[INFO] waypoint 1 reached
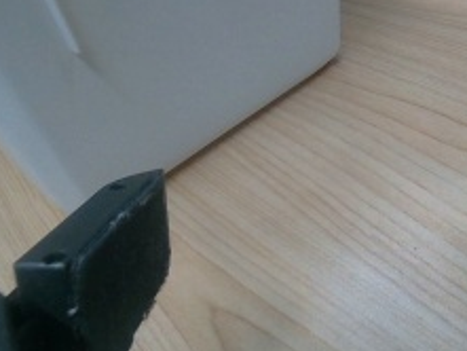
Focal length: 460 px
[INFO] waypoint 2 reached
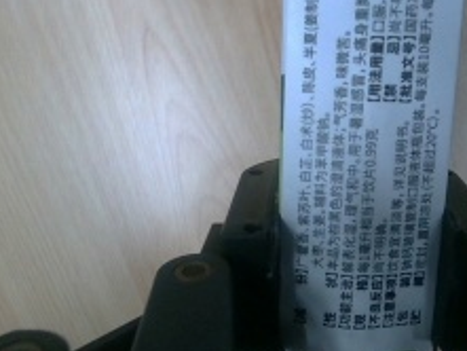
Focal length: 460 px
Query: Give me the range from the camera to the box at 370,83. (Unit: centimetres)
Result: roughly 7.4 cm
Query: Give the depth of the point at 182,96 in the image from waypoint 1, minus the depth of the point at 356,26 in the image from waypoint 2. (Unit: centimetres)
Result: 10.9 cm
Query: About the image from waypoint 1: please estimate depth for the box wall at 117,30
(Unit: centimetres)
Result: roughly 15.3 cm
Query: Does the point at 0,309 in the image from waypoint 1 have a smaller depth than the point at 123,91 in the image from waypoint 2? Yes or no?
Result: yes
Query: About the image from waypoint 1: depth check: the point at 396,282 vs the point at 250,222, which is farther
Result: the point at 250,222
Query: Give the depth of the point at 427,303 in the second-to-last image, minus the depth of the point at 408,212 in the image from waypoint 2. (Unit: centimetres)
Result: 5.5 cm
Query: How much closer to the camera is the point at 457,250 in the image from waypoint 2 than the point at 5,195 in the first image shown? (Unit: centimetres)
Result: 14.3 cm
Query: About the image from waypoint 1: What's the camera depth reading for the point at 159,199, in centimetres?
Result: roughly 9.5 cm
